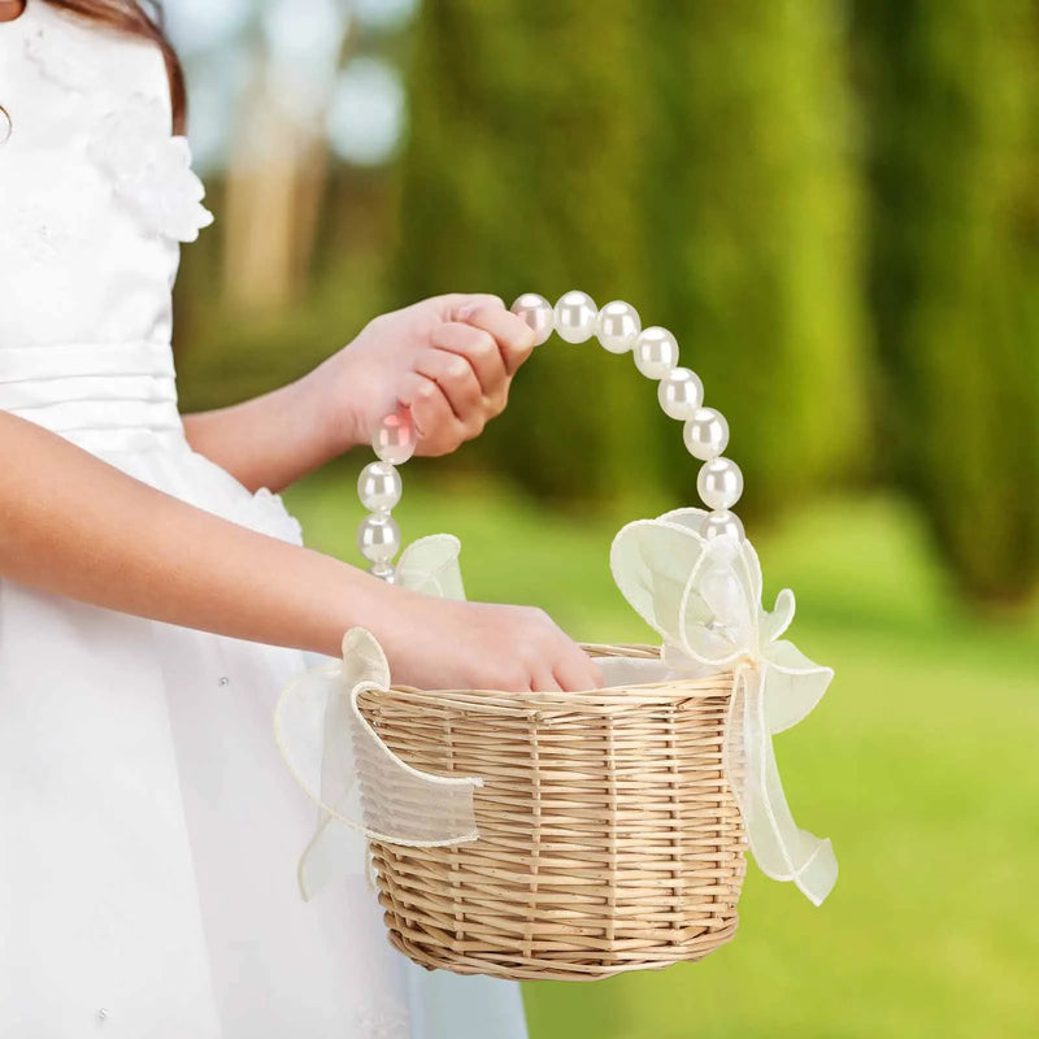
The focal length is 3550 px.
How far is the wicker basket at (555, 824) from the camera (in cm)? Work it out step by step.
Endpoints: (370, 848), (747, 845)
Physical size ≈ 15.5 cm
Size in pixels = sqrt((747 - 370)^2 + (848 - 845)^2) = 377 px
Distance = focal length * physical size / size in pixels = 3550 * 15.5 / 377 = 146.0 cm
